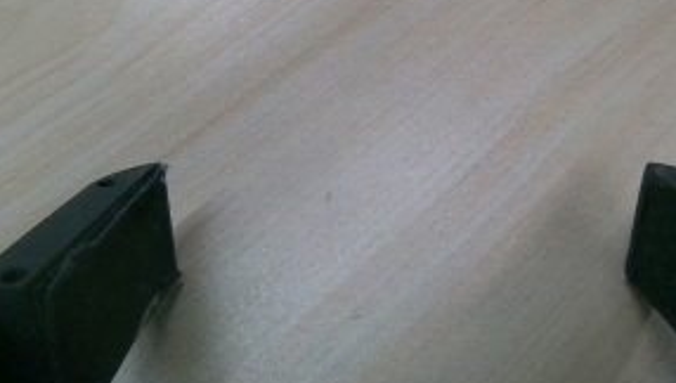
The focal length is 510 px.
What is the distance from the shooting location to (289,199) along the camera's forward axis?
11.1cm

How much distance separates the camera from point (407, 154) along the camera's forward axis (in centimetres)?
11.4

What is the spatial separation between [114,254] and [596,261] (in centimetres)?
9.0

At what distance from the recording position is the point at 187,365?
0.098m

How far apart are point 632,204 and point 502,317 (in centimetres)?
3.9

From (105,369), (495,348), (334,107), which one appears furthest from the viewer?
(334,107)

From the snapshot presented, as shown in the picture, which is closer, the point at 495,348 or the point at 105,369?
the point at 105,369

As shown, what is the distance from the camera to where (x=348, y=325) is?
100 mm

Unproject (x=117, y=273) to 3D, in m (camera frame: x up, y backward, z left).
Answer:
(-0.011, -0.071, 0.030)

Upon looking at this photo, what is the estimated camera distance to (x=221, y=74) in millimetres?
124

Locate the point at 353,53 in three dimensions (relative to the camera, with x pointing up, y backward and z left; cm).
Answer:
(3.5, -12.6, -0.4)

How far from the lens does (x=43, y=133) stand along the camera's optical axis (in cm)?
11.8

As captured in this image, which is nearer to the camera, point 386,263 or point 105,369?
point 105,369

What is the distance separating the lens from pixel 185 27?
12.9 cm

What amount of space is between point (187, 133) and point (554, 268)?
3.31 inches

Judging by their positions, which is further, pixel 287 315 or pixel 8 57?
pixel 8 57

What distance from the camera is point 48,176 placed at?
0.373ft

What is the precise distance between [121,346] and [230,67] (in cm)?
7.3

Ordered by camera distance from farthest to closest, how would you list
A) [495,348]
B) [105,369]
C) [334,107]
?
[334,107] → [495,348] → [105,369]

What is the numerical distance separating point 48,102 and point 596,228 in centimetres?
12.7

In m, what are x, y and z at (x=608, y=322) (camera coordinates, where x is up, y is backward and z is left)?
(-0.025, -0.099, -0.052)

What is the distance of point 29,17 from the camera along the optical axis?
131 mm

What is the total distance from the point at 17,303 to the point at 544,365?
86 mm
